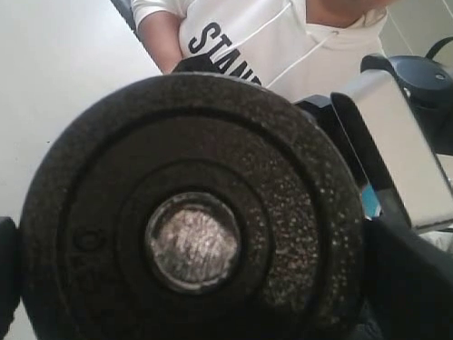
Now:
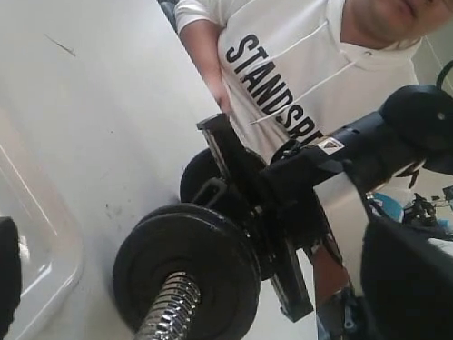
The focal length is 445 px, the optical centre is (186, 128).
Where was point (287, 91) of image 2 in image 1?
[255, 78]
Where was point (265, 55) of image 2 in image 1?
[229, 43]
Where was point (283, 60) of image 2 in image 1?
[248, 46]
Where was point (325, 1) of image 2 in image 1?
out of view
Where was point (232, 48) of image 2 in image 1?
[194, 38]
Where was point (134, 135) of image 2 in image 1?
hidden
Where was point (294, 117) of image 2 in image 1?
hidden
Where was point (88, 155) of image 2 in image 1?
[19, 175]
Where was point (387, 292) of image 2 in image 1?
on the gripper
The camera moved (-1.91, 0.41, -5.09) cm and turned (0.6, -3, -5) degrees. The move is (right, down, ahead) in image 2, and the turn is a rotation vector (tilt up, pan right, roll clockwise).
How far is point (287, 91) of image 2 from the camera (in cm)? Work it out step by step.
Match in image 1: (255, 78)
Lens distortion: small
With the camera's turn undone = (255, 78) rotated by (-0.6, 3, 5) degrees = (283, 90)
Shift in x = 283 - 287 = -4 px, too small to triangulate
Depth: about 83.1 cm
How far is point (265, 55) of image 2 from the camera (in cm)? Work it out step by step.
Match in image 1: (229, 43)
Lens distortion: small
With the camera's turn undone = (229, 43) rotated by (-0.6, 3, 5) degrees = (260, 52)
Shift in x = 260 - 265 = -5 px, too small to triangulate
Depth: about 84.5 cm
